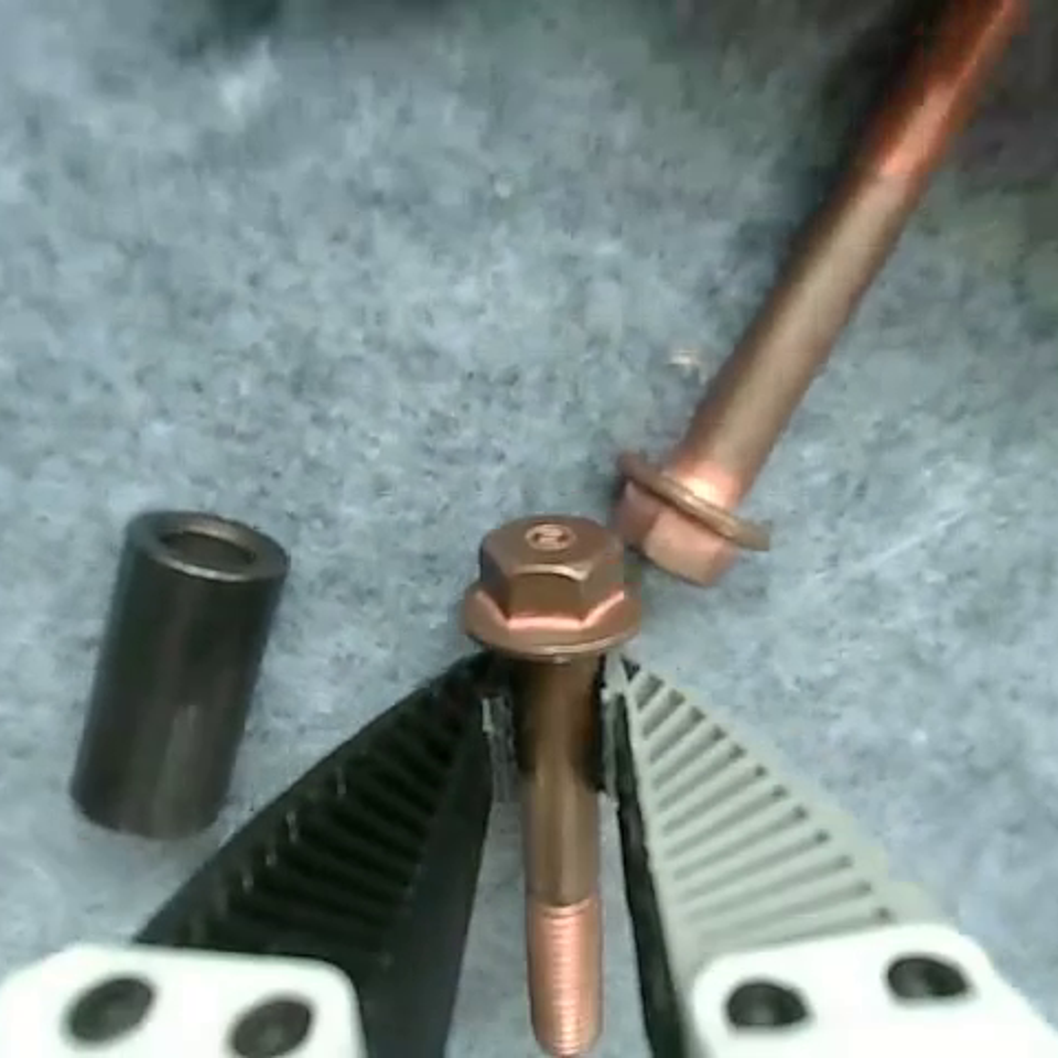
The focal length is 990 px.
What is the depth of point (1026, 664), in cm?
13.8
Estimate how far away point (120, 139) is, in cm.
10.6
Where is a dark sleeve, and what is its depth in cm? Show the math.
Position in the image: (181, 675)
Edge pixels: (135, 834), (215, 516)
Apparent size = √((215 - 135)² + (834 - 516)²) = 328 px
Actual size ≈ 3.7 cm
Distance = focal length · actual size / apparent size = 990 · 3.7 / 328 = 11.2 cm
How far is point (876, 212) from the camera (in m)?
0.109
